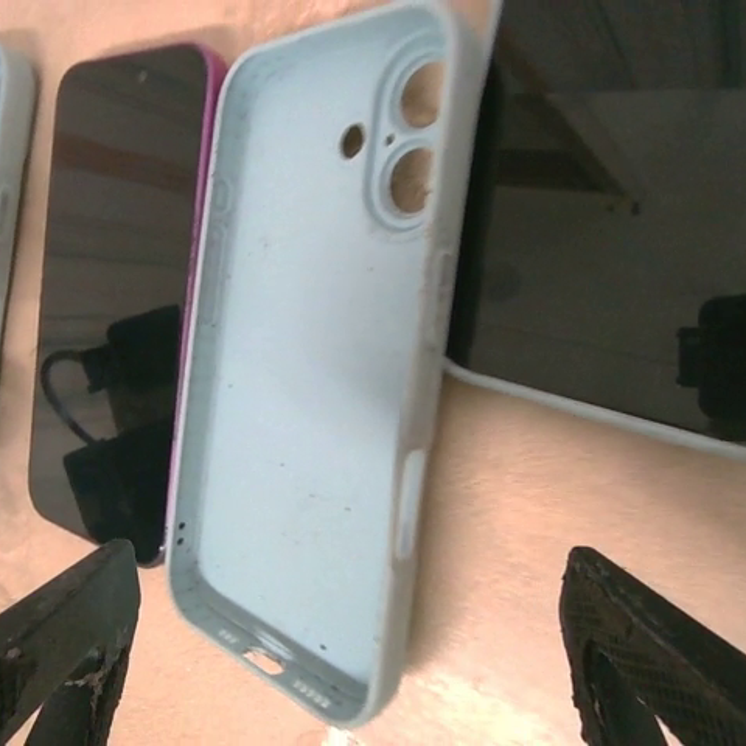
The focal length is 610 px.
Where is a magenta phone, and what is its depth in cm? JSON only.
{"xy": [109, 296], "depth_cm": 18.4}
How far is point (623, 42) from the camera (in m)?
0.11
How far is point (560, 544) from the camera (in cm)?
12.1
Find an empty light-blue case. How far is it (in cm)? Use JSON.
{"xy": [319, 358], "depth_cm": 14.8}
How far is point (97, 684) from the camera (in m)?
0.08
